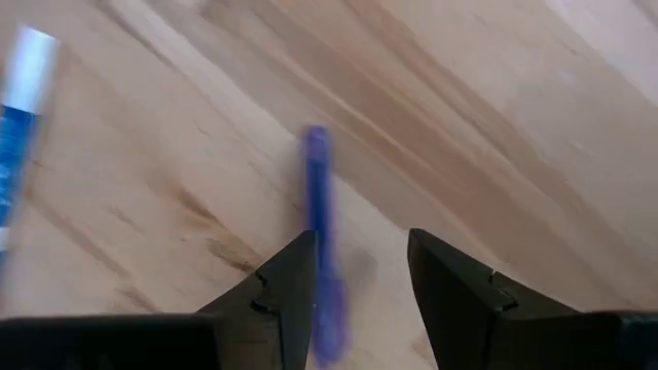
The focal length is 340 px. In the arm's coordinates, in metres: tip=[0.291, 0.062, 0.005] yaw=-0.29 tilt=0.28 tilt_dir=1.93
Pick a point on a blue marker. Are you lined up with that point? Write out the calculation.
Blue marker: at (31, 62)
Spot straight below the gripper: (372, 225)
Gap right in the picture ≈ -0.142 m
Gap up in the picture ≈ 0.066 m
Picture right, in the arm's axes = (cos(yaw), sin(yaw)) = (cos(-0.29), sin(-0.29)) = (0.958, -0.286)
Picture up, in the arm's axes = (-sin(yaw), cos(yaw)) = (0.286, 0.958)
Move = gap right * picture right + gap up * picture up = -0.142 * (0.958, -0.286) + 0.066 * (0.286, 0.958) = (-0.117, 0.104) m
New position = tip + move = (0.291, 0.062) + (-0.117, 0.104) = (0.174, 0.166) m
Distance to move = sqrt((-0.117)^2 + 0.104^2) = 0.157 m
Lined up (within 0.02 m)? 0.157 >= 0.02, so no
